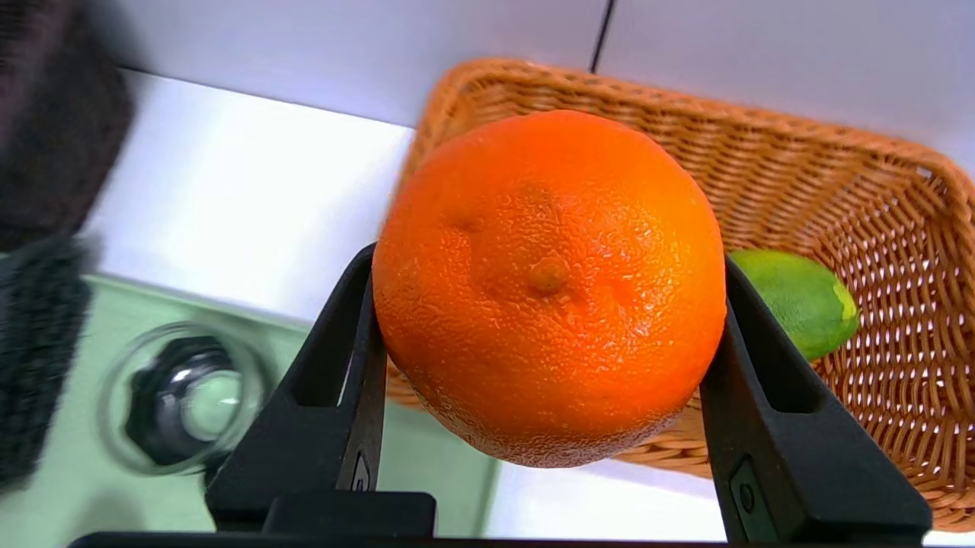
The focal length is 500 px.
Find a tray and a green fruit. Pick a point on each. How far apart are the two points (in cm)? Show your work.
Tray: pixel (62, 502), depth ~ 27.7 cm
Green fruit: pixel (800, 300), depth ~ 24.8 cm
Difference in the image plane ~ 41.3 cm
Depth difference = 27.7 - 24.8 = 2.9 cm
Total distance = sqrt(difference in the image plane**2 + depth difference**2) = sqrt(41.3**2 + 2.9**2) = 41.4 cm
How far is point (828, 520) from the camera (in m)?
0.067
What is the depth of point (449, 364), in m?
0.088
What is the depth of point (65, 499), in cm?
27.7
